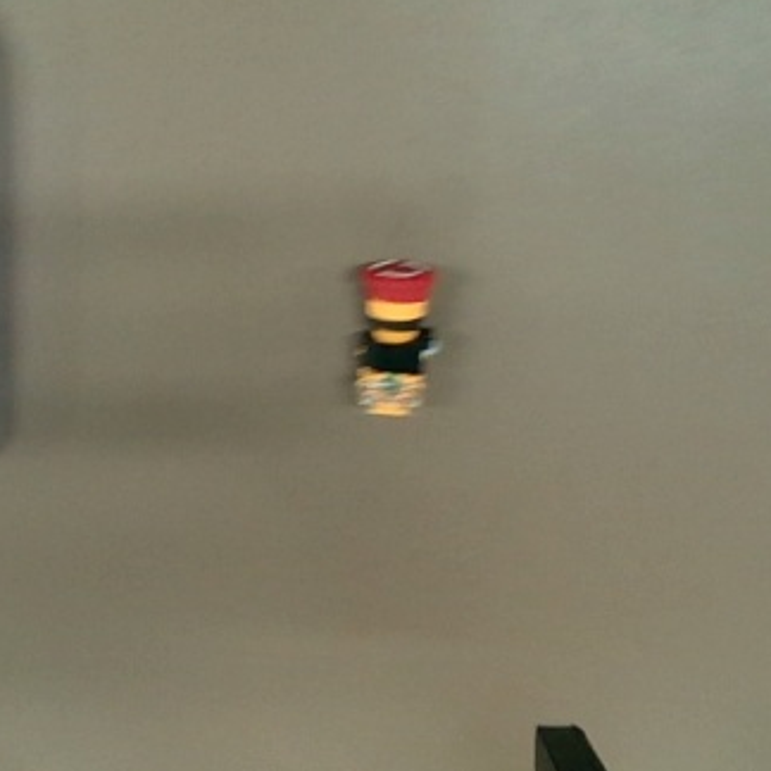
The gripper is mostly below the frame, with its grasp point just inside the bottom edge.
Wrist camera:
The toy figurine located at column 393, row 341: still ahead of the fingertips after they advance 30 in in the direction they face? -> No.
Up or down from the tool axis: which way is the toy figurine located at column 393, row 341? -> Up.
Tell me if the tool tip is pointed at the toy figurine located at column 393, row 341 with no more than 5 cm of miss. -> No.
